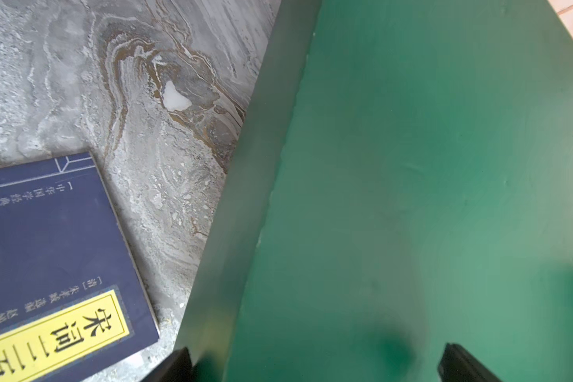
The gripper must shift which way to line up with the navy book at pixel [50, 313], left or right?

Left

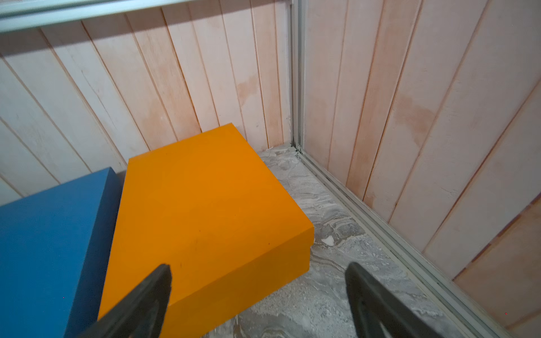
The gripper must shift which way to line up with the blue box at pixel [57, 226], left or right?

Left

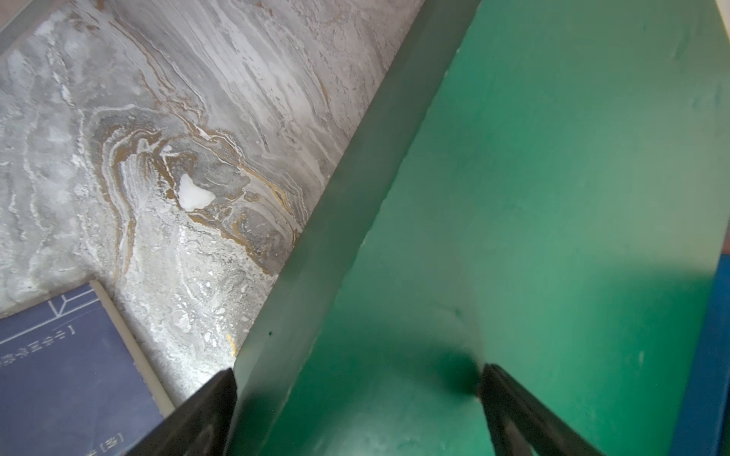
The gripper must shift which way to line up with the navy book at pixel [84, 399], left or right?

Left

